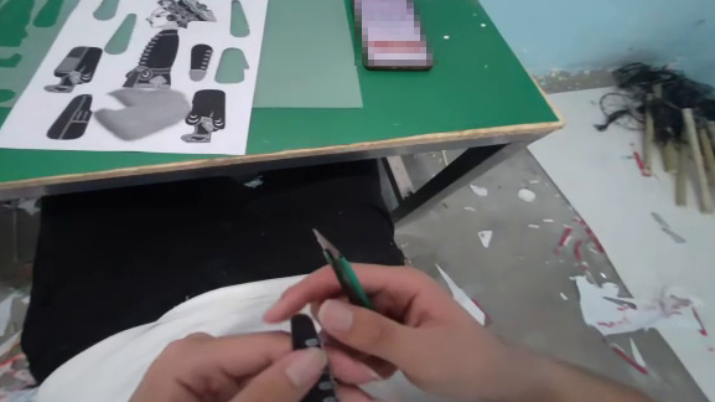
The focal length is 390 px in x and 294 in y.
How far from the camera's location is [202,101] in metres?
0.354

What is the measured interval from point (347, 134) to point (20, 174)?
0.287 m

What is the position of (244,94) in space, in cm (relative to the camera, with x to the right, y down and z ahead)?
(-11.3, -14.1, 36.4)

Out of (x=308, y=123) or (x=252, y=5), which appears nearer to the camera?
(x=308, y=123)

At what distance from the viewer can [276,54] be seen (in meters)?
0.389

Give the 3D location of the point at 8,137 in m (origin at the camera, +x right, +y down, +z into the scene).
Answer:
(-0.301, -0.071, 0.312)

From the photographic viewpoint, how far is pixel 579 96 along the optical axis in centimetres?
141.2

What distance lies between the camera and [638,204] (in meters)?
1.296

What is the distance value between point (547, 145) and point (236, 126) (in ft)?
3.962

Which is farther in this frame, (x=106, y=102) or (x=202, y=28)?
(x=202, y=28)

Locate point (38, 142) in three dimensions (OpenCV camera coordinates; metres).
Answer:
(-0.276, -0.066, 0.315)

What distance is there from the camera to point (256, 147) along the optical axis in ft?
1.144

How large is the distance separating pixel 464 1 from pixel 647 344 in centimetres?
120.9

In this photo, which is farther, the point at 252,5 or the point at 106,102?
the point at 252,5

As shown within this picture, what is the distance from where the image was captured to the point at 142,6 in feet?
1.258

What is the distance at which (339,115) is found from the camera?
376mm

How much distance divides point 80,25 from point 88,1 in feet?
0.158

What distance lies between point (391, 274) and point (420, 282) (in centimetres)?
1.6

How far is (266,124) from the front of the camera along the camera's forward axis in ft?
1.171

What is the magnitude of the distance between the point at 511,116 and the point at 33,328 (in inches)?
22.60

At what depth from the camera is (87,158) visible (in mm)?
323
